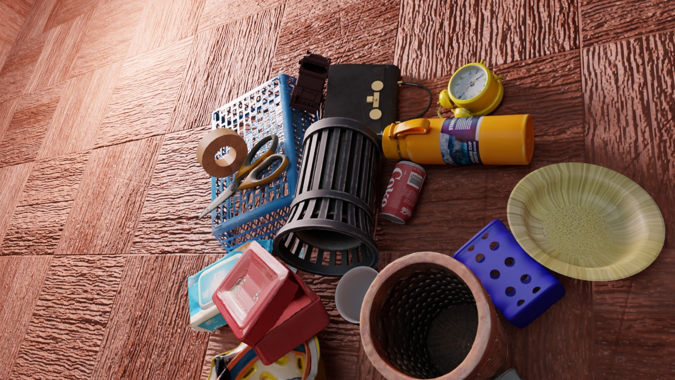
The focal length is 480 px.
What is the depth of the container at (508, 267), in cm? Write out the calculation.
Edges: (474, 235), (543, 312)
Physical size across the line of sight ≈ 14.0 cm
Size in pixels = √((543 - 474)² + (312 - 235)²) = 103 px
Depth = focal length · physical size / size in pixels = 480 · 14.0 / 103 = 65.2 cm
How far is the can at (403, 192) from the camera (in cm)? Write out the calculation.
Edges: (413, 162), (392, 221)
Physical size across the line of sight ≈ 10.5 cm
Size in pixels = √((413 - 392)² + (221 - 162)²) = 63 px
Depth = focal length · physical size / size in pixels = 480 · 10.5 / 63 = 80.0 cm
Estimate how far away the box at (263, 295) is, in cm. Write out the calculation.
Edges: (243, 252), (321, 330)
Physical size across the line of sight ≈ 17.5 cm
Size in pixels = √((321 - 243)² + (330 - 252)²) = 110 px
Depth = focal length · physical size / size in pixels = 480 · 17.5 / 110 = 76.4 cm
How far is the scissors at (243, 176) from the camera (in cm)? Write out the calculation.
Edges: (198, 218), (278, 139)
Physical size across the line of sight ≈ 21.3 cm
Size in pixels = √((278 - 198)² + (218 - 139)²) = 112 px
Depth = focal length · physical size / size in pixels = 480 · 21.3 / 112 = 91.3 cm
